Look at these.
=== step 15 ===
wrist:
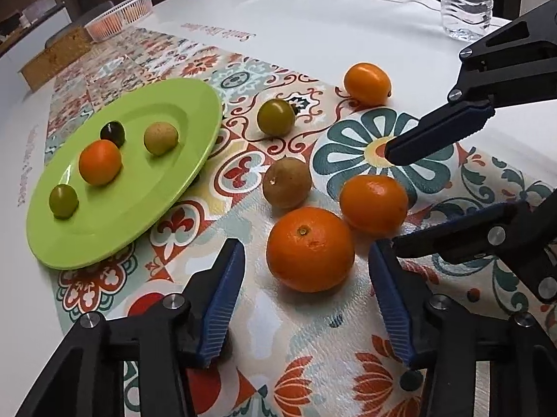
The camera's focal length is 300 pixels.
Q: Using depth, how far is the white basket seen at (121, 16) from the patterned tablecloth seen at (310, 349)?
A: 1.016 m
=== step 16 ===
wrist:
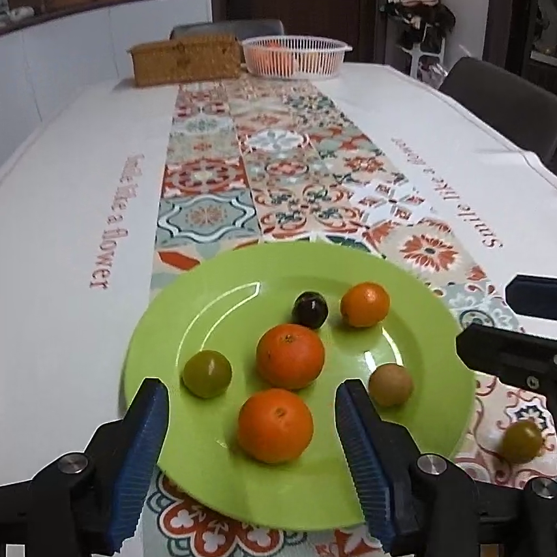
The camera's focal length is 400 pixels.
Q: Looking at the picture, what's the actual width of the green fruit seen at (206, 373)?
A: 0.028 m
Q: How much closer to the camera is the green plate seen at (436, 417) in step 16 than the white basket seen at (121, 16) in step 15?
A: 0.512 m
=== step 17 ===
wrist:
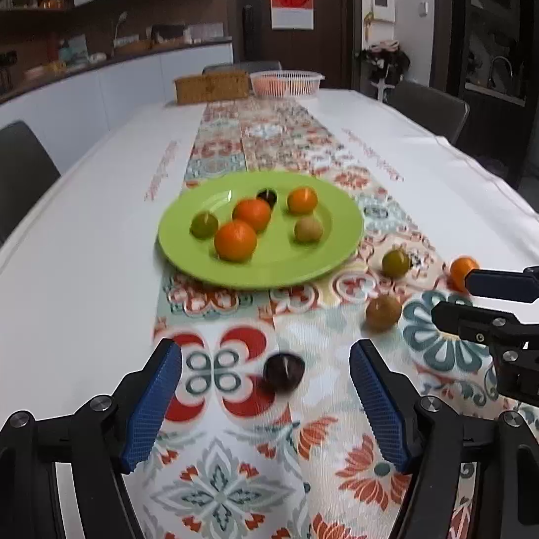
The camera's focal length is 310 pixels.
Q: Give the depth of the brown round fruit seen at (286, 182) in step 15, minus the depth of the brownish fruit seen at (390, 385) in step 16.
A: -0.057 m
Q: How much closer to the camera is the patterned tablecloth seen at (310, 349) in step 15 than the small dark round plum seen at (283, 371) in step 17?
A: 0.070 m
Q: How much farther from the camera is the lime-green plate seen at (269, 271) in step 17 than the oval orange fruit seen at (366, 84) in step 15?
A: 0.056 m
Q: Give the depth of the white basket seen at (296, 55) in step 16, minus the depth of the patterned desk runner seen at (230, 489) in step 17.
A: 0.666 m
